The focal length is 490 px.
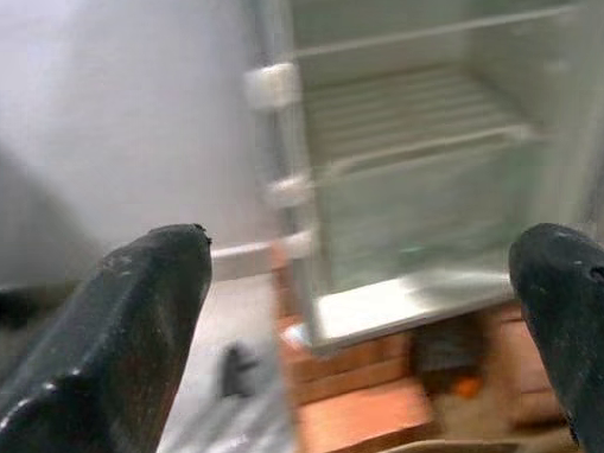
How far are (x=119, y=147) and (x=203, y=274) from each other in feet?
2.969

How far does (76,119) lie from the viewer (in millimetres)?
894

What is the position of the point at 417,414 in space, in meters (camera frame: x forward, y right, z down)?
(0.789, 0.191, 0.313)

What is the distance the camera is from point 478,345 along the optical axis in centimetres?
84.1

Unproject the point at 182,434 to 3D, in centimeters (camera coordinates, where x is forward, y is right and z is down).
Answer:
(87.1, -21.2, 37.1)

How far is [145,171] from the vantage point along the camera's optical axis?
0.965 metres

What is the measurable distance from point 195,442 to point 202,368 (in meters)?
0.150

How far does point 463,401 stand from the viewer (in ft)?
2.763

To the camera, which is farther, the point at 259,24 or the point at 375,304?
the point at 375,304

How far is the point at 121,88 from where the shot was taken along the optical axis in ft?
2.865

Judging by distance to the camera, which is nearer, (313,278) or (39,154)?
(313,278)

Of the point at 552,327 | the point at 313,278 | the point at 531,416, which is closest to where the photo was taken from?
the point at 552,327

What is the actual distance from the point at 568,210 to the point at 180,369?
635 mm

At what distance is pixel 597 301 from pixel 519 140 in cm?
64.7

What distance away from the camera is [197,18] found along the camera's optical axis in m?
0.828

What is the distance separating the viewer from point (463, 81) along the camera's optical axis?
0.791 m

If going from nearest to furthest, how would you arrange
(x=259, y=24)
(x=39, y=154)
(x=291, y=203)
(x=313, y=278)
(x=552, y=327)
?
(x=552, y=327) < (x=259, y=24) < (x=291, y=203) < (x=313, y=278) < (x=39, y=154)

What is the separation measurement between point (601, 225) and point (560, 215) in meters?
0.051

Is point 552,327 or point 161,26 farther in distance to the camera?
point 161,26

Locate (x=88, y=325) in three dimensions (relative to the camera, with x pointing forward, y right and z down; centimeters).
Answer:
(6.4, -2.8, 1.3)

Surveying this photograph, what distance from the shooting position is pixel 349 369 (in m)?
0.793

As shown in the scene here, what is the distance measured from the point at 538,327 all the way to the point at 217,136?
89.8cm

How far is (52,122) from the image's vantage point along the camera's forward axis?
0.893m
